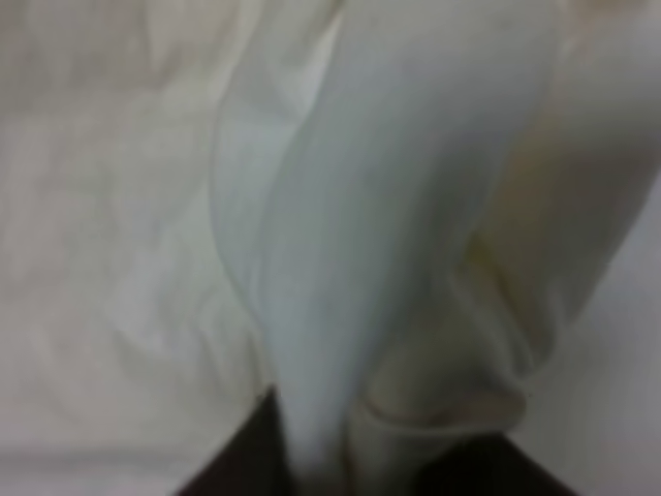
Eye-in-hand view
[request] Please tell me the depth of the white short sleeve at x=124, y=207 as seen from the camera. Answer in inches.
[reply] 7.0 inches
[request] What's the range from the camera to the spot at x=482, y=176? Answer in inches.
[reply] 9.0 inches
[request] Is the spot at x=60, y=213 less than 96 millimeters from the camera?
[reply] no
